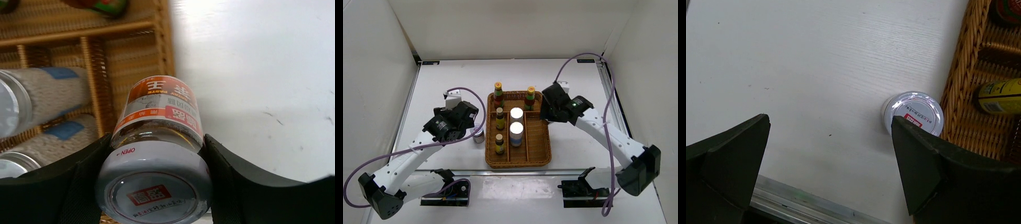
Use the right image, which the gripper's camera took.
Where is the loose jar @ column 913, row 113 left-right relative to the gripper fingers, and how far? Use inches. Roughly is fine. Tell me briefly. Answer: Maybe 3 in right.
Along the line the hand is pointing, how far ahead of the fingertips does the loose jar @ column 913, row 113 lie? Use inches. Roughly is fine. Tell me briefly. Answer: 2 in along the approach axis.
